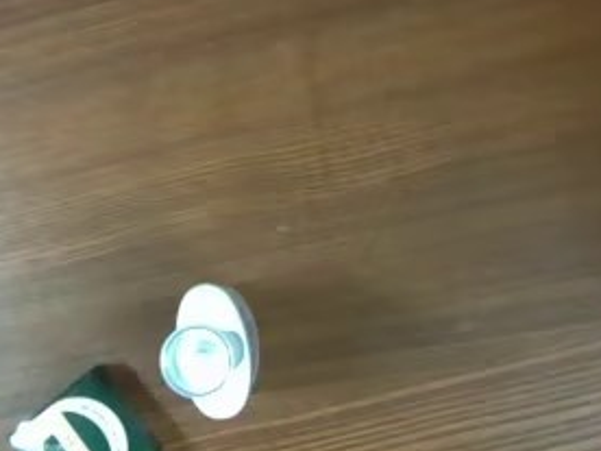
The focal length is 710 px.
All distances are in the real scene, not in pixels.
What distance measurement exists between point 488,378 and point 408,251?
0.279 ft

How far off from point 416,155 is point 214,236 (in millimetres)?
128

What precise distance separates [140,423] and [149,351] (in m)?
0.041

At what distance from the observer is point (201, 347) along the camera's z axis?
284 mm

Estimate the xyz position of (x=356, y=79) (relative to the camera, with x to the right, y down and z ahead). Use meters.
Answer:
(0.033, -0.087, 0.425)

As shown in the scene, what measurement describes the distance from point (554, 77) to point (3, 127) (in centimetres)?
33.2

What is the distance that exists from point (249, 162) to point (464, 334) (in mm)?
160

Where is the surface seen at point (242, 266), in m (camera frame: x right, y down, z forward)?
(-0.034, 0.024, 0.415)

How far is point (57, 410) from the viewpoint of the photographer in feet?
1.253

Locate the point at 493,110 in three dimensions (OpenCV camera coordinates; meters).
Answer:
(0.113, -0.068, 0.422)

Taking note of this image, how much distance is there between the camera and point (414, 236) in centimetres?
41.5

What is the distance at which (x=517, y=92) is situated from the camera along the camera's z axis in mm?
423

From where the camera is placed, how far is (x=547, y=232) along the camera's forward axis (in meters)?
0.415

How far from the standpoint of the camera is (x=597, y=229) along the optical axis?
0.414 m

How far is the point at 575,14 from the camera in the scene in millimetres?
427

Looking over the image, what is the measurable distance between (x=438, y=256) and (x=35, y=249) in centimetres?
23.9

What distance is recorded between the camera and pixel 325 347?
1.345 feet

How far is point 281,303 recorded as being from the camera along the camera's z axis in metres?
0.412
